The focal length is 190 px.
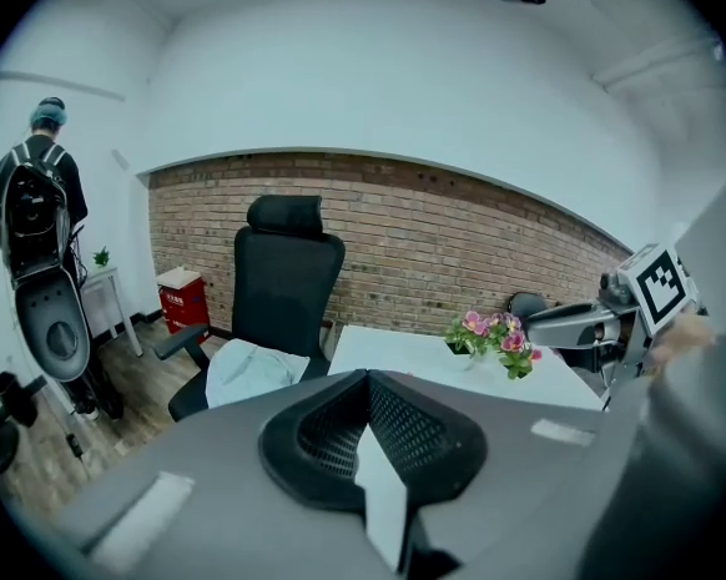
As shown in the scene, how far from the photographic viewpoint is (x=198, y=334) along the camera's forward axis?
58.7 cm

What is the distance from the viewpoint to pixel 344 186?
3.199ft

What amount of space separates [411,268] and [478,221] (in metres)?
0.511

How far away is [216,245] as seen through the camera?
44.68 inches

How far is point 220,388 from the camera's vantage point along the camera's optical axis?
519 mm

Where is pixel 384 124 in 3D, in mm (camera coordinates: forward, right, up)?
(730, 106, 811)

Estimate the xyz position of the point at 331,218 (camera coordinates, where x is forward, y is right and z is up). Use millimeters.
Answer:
(1045, -186, 414)

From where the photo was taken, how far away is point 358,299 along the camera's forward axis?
1.211 meters

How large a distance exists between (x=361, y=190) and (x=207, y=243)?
3.831ft

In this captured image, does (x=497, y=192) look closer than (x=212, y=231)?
Yes

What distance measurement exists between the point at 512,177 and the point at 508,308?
2.837 ft

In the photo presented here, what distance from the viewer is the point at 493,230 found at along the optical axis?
1.001 metres

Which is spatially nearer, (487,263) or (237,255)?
(237,255)

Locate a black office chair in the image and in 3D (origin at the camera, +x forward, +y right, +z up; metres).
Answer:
(280,291), at (0.733, -0.338, -0.007)

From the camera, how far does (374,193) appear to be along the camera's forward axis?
38.68 inches

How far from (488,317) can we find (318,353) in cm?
117.8

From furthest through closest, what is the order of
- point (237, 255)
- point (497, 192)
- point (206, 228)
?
point (206, 228)
point (497, 192)
point (237, 255)

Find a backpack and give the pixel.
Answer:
(36, 203)

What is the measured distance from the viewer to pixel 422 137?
0.744m
